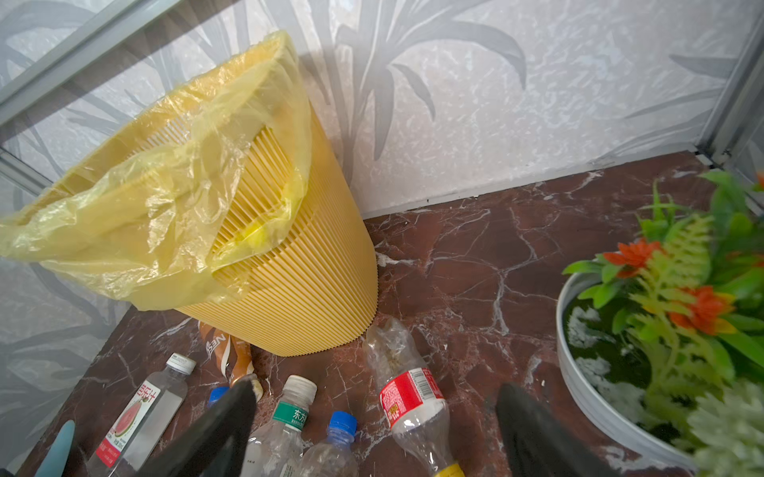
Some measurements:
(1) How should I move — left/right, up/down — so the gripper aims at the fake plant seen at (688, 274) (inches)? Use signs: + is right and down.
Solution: +5.4, -0.9
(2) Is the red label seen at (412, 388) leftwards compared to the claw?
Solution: No
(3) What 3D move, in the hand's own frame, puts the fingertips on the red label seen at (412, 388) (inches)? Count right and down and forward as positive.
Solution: +1.6, +5.9, +4.4
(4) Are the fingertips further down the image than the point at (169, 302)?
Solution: Yes
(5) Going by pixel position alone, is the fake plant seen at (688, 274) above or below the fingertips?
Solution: Above
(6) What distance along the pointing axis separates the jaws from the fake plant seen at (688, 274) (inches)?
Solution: 1.3
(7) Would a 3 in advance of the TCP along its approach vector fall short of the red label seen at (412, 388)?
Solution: Yes
